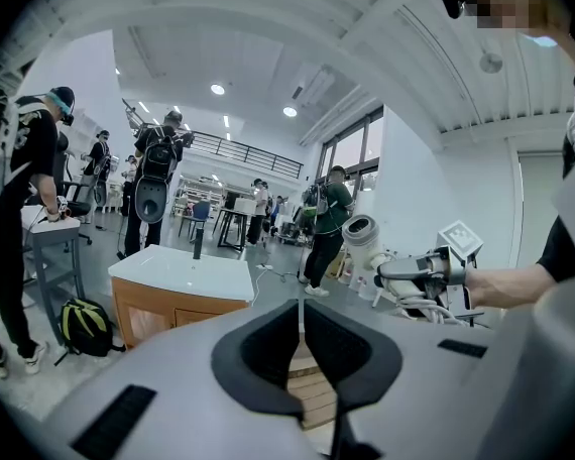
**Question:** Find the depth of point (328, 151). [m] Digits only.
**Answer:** 5.46

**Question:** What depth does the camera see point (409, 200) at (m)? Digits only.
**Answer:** 2.02

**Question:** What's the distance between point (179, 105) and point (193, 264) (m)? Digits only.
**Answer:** 8.26

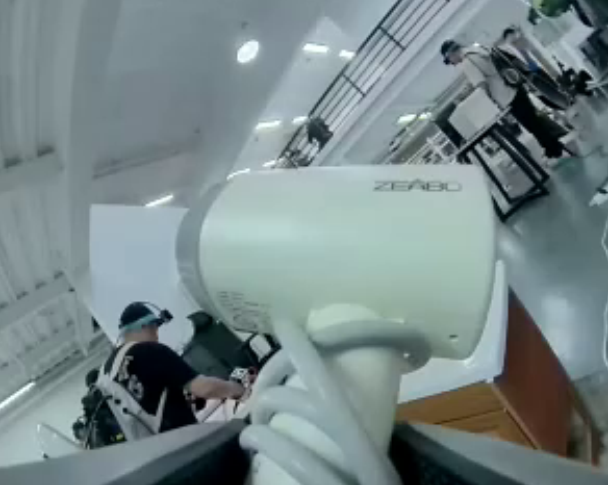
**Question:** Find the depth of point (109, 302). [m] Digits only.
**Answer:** 3.05

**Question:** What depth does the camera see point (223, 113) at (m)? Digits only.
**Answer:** 7.69

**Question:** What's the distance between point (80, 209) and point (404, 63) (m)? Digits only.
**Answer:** 5.79

